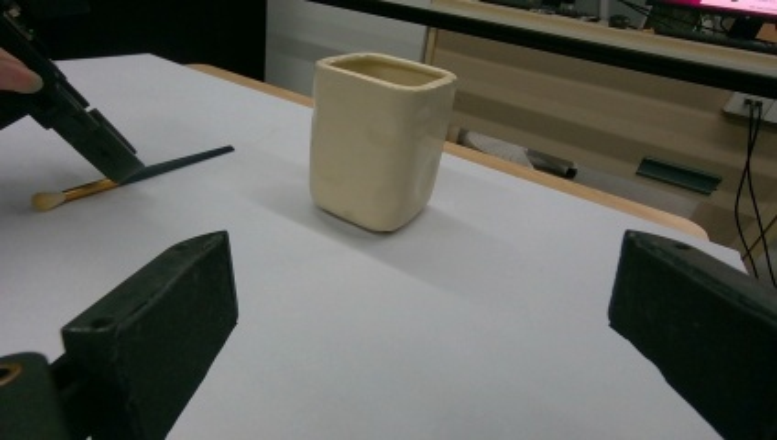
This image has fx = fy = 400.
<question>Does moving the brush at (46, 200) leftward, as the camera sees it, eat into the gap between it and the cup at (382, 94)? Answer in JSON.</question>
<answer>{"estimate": "no"}</answer>
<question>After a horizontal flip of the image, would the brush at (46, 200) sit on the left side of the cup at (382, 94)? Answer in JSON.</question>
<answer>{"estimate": "no"}</answer>
